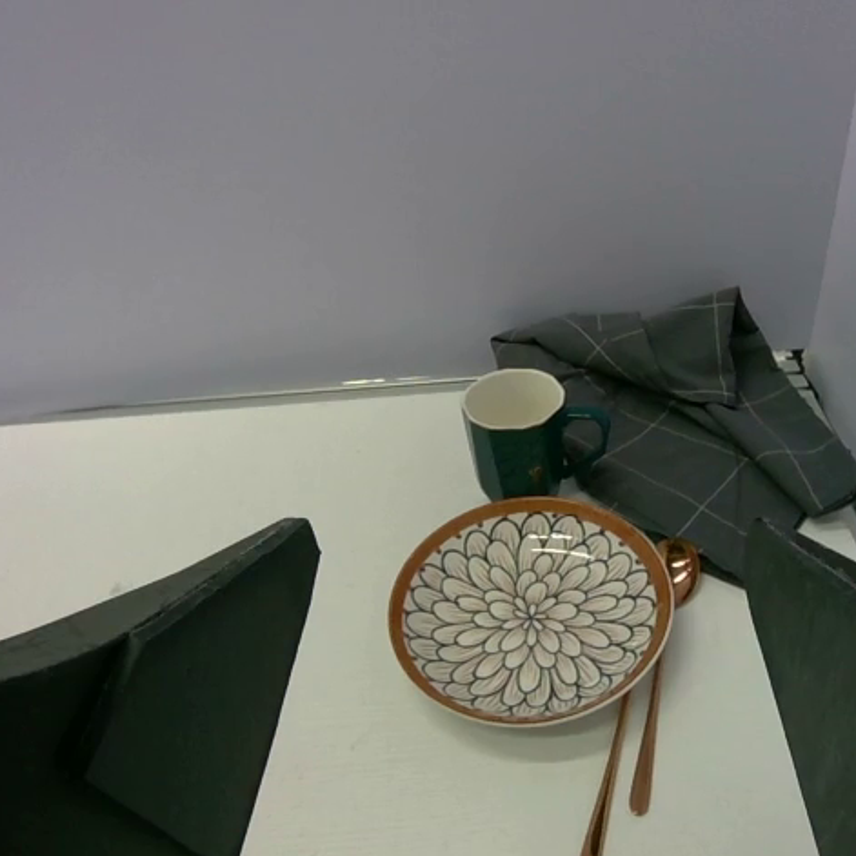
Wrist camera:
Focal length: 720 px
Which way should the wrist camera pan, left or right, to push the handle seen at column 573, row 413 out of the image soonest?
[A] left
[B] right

[A] left

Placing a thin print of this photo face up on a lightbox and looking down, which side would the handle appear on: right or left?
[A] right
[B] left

[A] right

